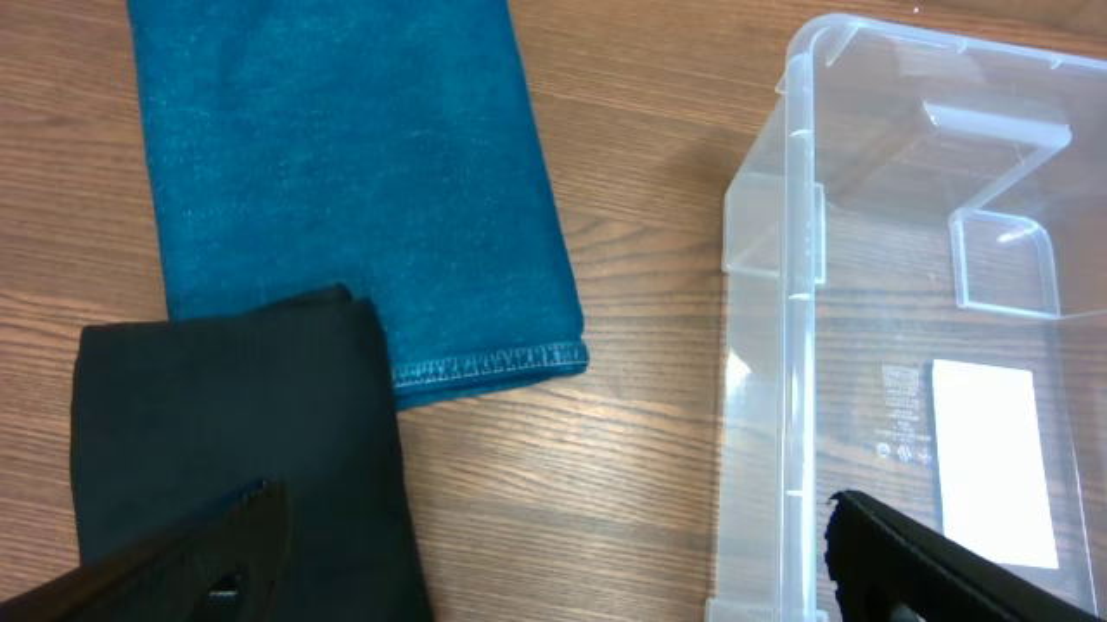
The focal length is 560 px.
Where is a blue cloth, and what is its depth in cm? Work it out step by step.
Pixel: (343, 152)
Opposite edges: (157, 218), (543, 165)
Size in the image = √((543 - 157)² + (218 - 165)²) = 390 px
Physical size ≈ 22.1 cm
Depth = focal length × physical size / size in the image = 560 × 22.1 / 390 = 31.7 cm
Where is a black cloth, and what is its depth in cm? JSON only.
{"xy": [225, 399], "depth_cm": 25.7}
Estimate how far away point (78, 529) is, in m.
0.247
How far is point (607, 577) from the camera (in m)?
0.324
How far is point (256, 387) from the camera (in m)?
0.258
